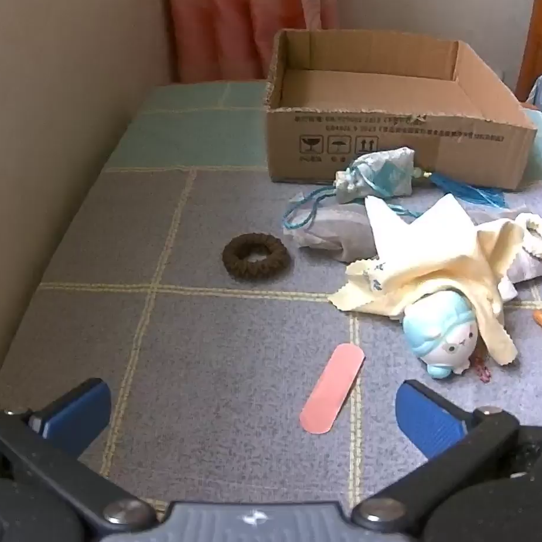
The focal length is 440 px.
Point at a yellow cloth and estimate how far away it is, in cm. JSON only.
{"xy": [435, 266], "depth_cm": 25.2}
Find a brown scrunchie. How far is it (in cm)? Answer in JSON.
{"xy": [256, 261], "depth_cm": 31.7}
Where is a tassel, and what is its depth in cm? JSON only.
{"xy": [471, 193], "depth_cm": 37.2}
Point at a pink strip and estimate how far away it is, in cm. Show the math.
Pixel: (332, 396)
Edge pixels: (317, 380), (348, 397)
Apparent size = √((348 - 317)² + (397 - 380)²) = 35 px
True size ≈ 2.2 cm
Distance from the camera = focal length × true size / apparent size = 440 × 2.2 / 35 = 27.7 cm
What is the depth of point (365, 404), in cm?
25.4
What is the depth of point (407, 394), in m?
0.13
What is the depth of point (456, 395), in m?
0.25
